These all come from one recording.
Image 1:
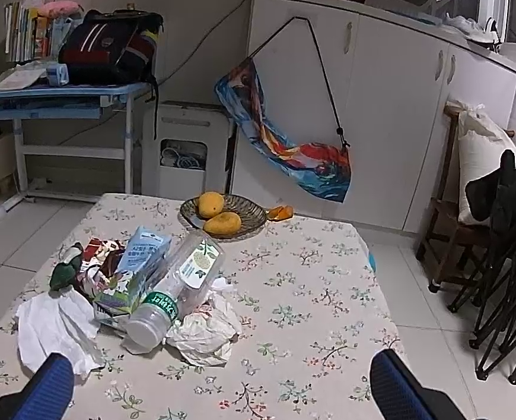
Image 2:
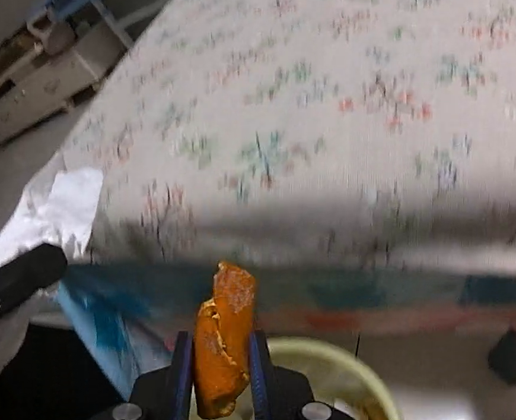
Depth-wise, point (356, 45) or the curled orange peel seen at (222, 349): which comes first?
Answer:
the curled orange peel seen at (222, 349)
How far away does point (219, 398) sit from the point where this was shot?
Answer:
approximately 0.098 metres
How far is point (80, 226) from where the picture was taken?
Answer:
approximately 0.150 metres
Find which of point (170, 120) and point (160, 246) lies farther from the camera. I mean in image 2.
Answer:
point (170, 120)
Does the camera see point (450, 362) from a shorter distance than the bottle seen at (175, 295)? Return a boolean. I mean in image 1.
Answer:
false
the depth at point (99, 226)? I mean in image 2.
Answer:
approximately 0.220 metres
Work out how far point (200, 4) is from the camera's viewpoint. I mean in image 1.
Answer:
approximately 1.385 metres
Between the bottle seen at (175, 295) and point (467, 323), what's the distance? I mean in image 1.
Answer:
approximately 1.208 metres
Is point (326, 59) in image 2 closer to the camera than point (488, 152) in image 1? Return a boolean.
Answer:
true
